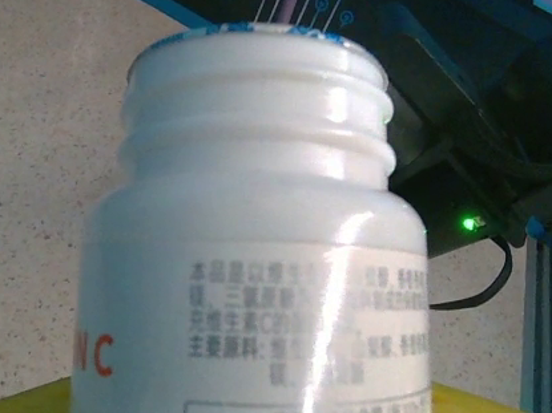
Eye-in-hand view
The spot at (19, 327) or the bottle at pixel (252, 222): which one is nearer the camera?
bottle at pixel (252, 222)
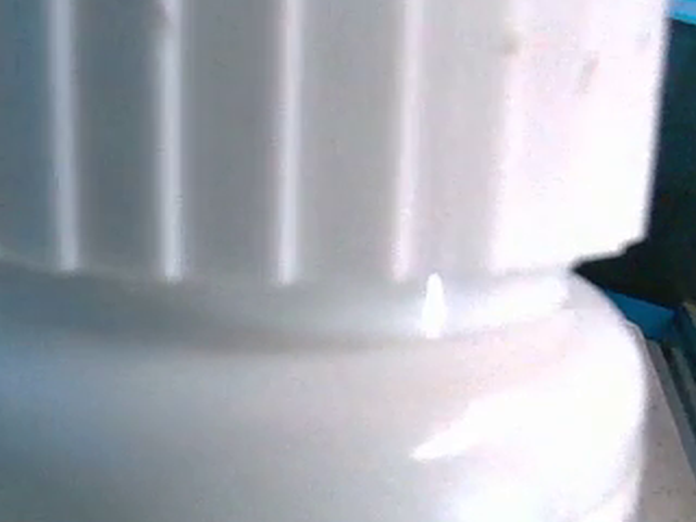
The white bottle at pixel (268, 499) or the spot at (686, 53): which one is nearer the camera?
white bottle at pixel (268, 499)
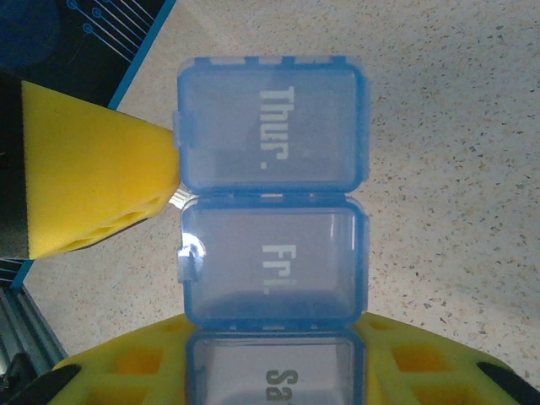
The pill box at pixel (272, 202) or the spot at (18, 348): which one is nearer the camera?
pill box at pixel (272, 202)
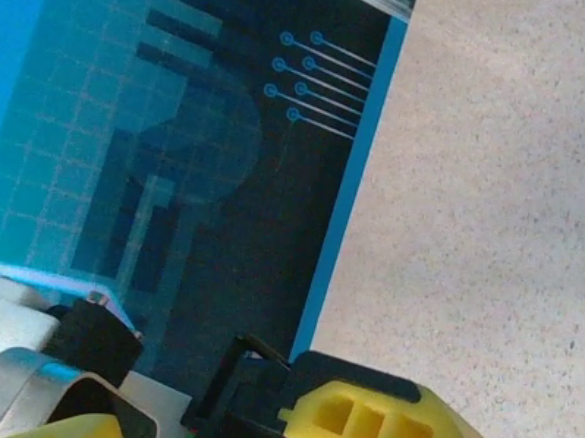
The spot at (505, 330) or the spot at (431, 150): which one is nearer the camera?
spot at (505, 330)
